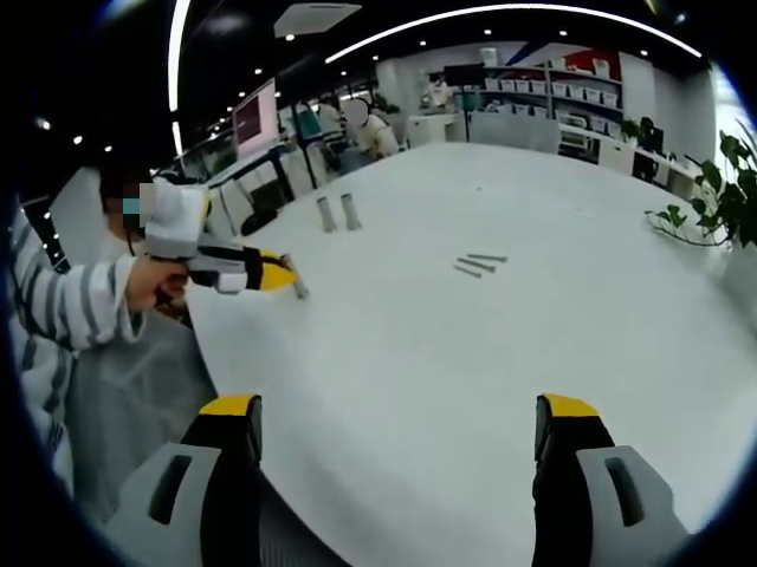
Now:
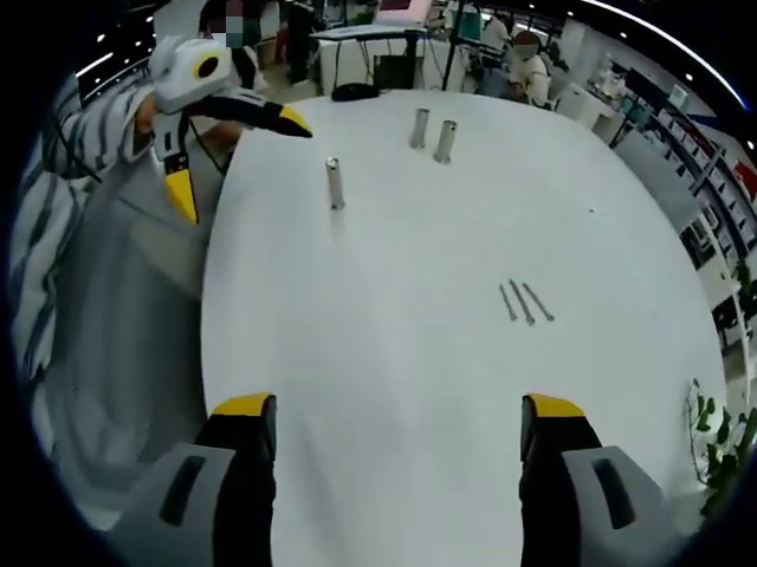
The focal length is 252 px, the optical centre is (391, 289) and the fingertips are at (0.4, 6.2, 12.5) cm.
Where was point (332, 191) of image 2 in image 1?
[295, 285]
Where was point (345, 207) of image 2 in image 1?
[310, 292]
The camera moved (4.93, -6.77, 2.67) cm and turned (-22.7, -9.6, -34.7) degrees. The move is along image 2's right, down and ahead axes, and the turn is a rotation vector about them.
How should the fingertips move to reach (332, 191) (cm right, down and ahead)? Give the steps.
Match in image 1: (295, 285)
Lens distortion: small
Corrected for the turn = (295, 285) rotated by (22.7, 9.6, 34.7) degrees = (382, 139)
Parallax in y = 139 - 191 = -52 px
Pixels from centre = 139 - 289 = -150 px
Depth = (focal length · move down - pixels from centre · move ahead) / parallax = (252 · (-6.77) - (-150) · 2.67) / (-52) = (-1706.04 - (-400.5)) / (-52) = -1305.54 / (-52) = 25.1 cm
Right of the camera ≈ -6.3 cm
Down from the camera ≈ -10.5 cm
Offset = (right, down, depth) - fingertips = (-6.3, -10.5, 25.1) - (0.4, 6.2, 12.5) = (-6.7, -16.7, 12.6) cm
Would the fingertips close on that exact spot? no
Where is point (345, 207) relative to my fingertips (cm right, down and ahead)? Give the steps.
Match in image 1: (310, 292)
Lens distortion: small
Corrected for the turn = (310, 292) rotated by (22.7, 9.6, 34.7) degrees = (391, 156)
Parallax in y = 156 - 207 = -51 px
Pixels from centre = 156 - 289 = -133 px
Depth = (focal length · move down - pixels from centre · move ahead) / parallax = (252 · (-6.77) - (-133) · 2.67) / (-51) = (-1706.04 - (-355.11)) / (-51) = -1350.93 / (-51) = 26.5 cm
Right of the camera ≈ -5.0 cm
Down from the camera ≈ -9.1 cm
Offset = (right, down, depth) - fingertips = (-5.0, -9.1, 26.5) - (0.4, 6.2, 12.5) = (-5.4, -15.3, 14.0) cm
Would the fingertips close on that exact spot? no
